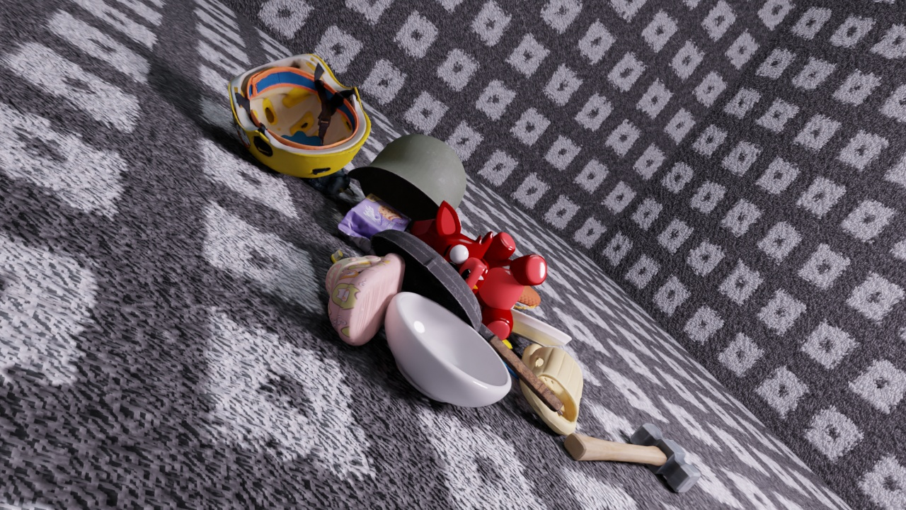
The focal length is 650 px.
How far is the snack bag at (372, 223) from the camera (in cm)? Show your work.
Opposite edges: (390, 206), (355, 245)
True size across the view ≈ 9.0 cm
Size in the image = √((390 − 355)² + (245 − 206)²) = 52 px
Depth = focal length × true size / size in the image = 650 × 9.0 / 52 = 112.5 cm
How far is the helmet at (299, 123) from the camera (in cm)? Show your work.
Opposite edges: (233, 117), (369, 118)
True size across the view ≈ 23.3 cm
Size in the image = √((369 − 233)² + (118 − 117)²) = 136 px
Depth = focal length × true size / size in the image = 650 × 23.3 / 136 = 111.4 cm
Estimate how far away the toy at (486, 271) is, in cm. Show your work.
Opposite edges: (431, 220), (534, 306)
True size across the view ≈ 21.3 cm
Size in the image = √((534 − 431)² + (306 − 220)²) = 134 px
Depth = focal length × true size / size in the image = 650 × 21.3 / 134 = 103.3 cm
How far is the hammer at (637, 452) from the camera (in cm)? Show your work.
Opposite edges: (567, 435), (699, 478)
True size across the view ≈ 21.6 cm
Size in the image = √((699 − 567)² + (478 − 435)²) = 139 px
Depth = focal length × true size / size in the image = 650 × 21.6 / 139 = 101.0 cm
